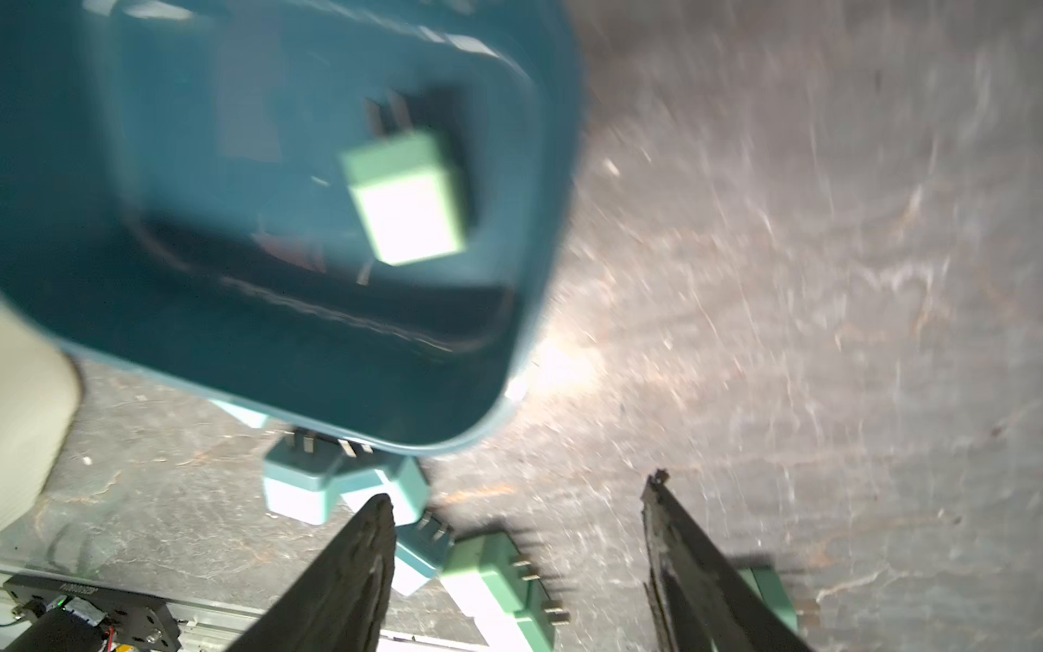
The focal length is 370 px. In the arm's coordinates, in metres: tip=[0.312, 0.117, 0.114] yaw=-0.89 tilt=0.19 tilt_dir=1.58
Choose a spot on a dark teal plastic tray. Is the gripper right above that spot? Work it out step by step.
Dark teal plastic tray: pixel (186, 256)
Going straight down, the gripper lands at: (547, 349)
Offset right in the image: about -0.210 m
Offset up in the image: about 0.038 m
Image right, in the arm's axes = (cos(yaw), sin(yaw)) = (cos(-0.89), sin(-0.89)) = (0.629, -0.777)
Image up, in the arm's axes = (-sin(yaw), cos(yaw)) = (0.777, 0.629)
Move = offset right * image right + offset up * image up = -0.210 * (0.629, -0.777) + 0.038 * (0.777, 0.629) = (-0.103, 0.187) m
Target = tip + move = (0.312, 0.117) + (-0.103, 0.187) = (0.209, 0.304) m
Distance to move = sqrt((-0.103)^2 + 0.187^2) = 0.213 m
Lined up (within 0.02 m)? 0.213 >= 0.02, so no
